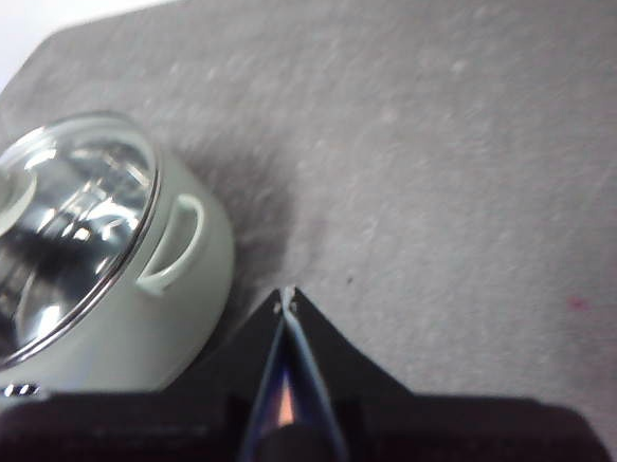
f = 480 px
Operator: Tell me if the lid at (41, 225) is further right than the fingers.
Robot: nope
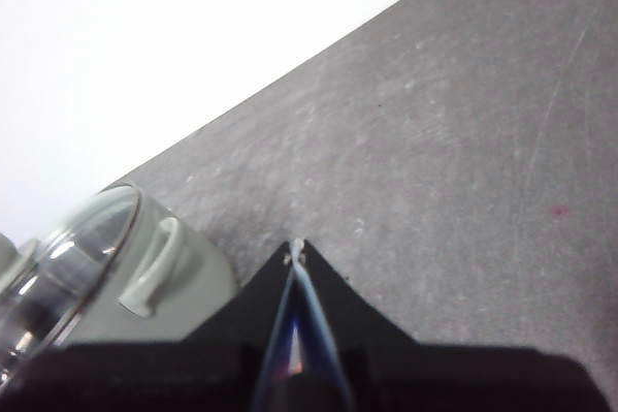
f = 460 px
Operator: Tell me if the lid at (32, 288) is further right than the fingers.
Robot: nope
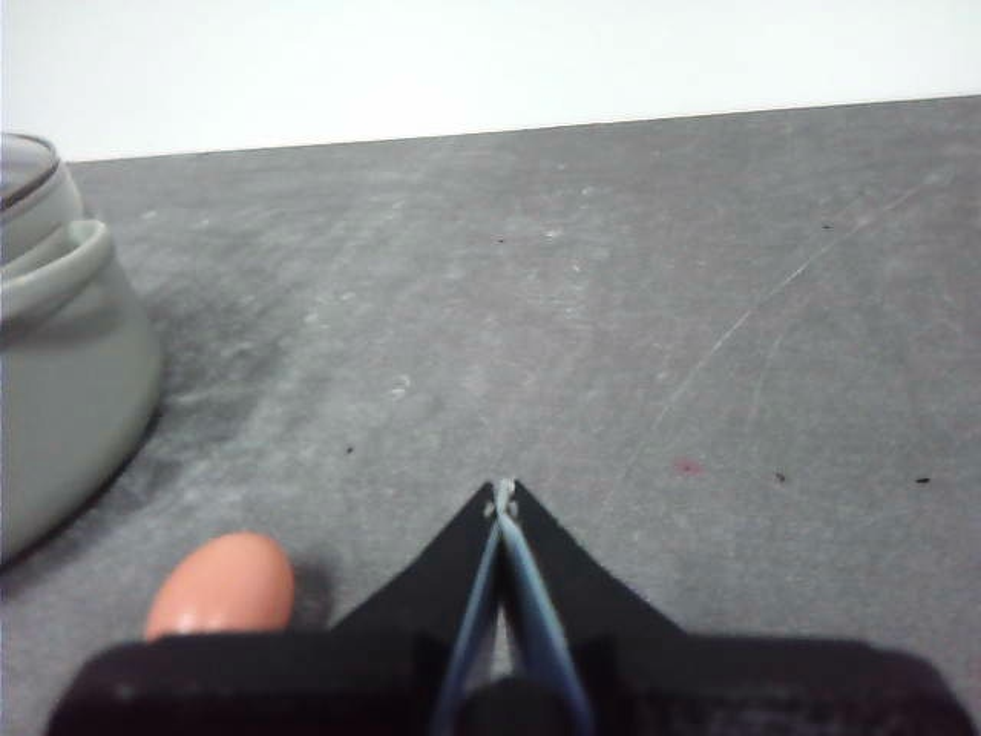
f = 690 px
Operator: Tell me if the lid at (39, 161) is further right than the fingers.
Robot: nope
